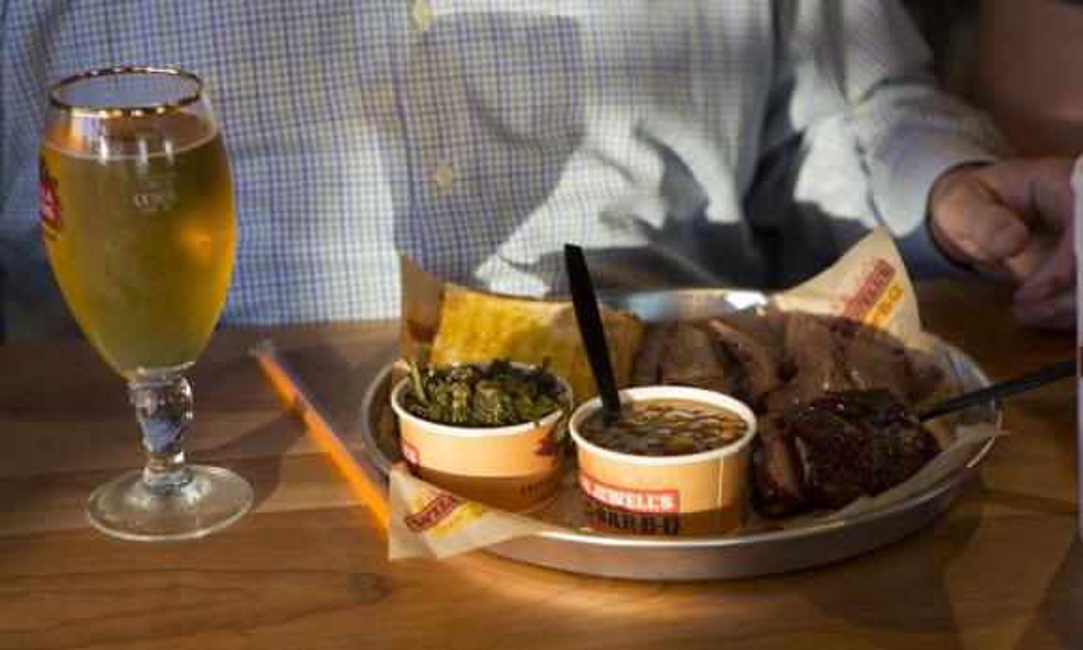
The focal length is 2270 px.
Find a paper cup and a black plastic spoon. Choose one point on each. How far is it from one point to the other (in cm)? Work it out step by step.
Paper cup: pixel (665, 477), depth ≈ 87.1 cm
Black plastic spoon: pixel (592, 330), depth ≈ 95.3 cm
Gap across the image ≈ 6.2 cm
Depth gap = 95.3 - 87.1 = 8.2 cm
Straight-line distance = sqrt(gap across the image^2 + depth gap^2) = sqrt(6.2^2 + 8.2^2) = 10.3 cm
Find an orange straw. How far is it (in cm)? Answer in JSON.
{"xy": [324, 430], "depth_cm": 98.0}
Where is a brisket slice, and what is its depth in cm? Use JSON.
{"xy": [835, 451], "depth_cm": 90.4}
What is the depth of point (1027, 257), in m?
1.170
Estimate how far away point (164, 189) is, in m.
0.882
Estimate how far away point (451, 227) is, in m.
1.263
